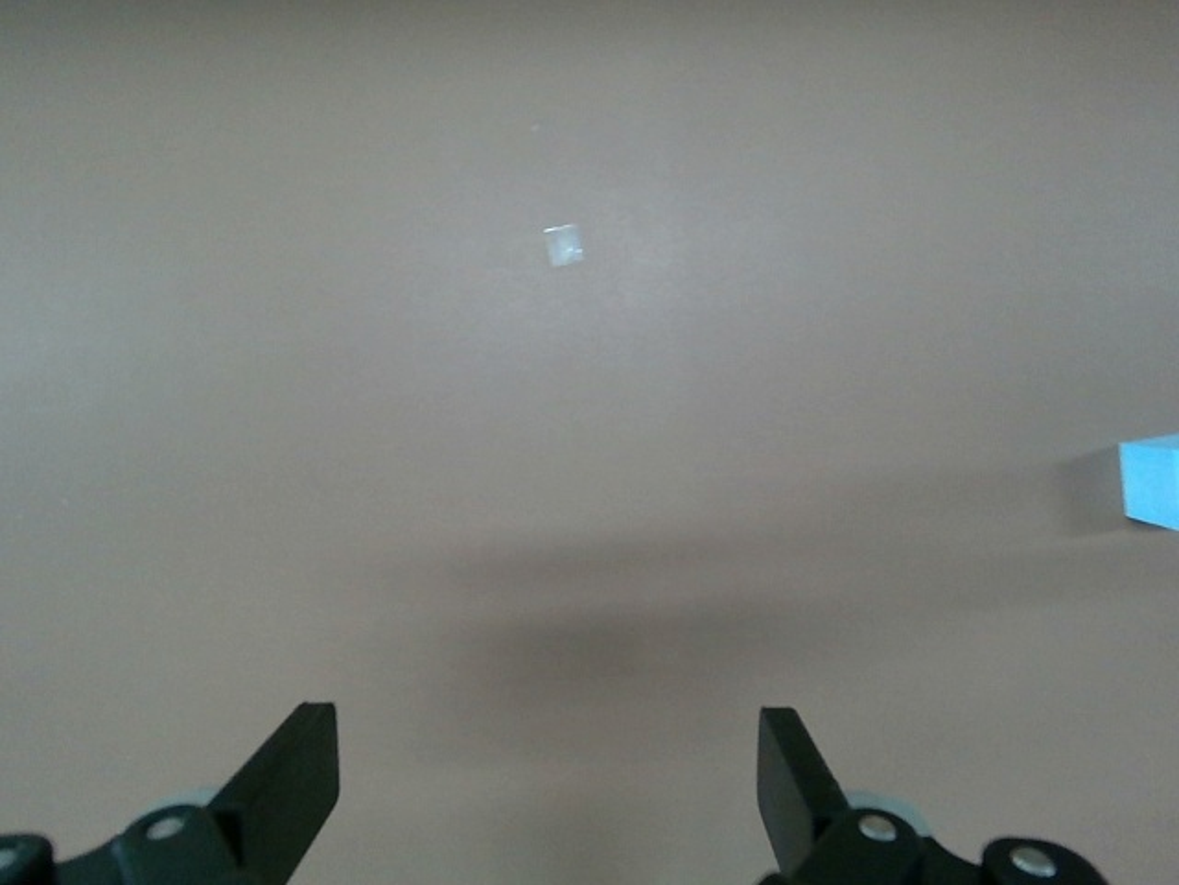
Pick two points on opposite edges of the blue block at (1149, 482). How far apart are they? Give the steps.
Real size ≈ 6.7 cm
Edges: (1149, 439), (1149, 522)
Size in the image = 522 − 439 = 83 px
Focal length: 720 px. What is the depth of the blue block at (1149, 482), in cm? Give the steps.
Distance from the camera = focal length × real size / size in the image = 720 × 6.7 / 83 = 58.1 cm
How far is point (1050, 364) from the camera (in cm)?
55.7
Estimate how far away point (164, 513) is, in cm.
59.9
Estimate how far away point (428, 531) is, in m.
0.593
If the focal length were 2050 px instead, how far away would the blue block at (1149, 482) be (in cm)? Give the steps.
Distance from the camera = focal length × real size / size in the image = 2050 × 6.7 / 83 = 165.5 cm
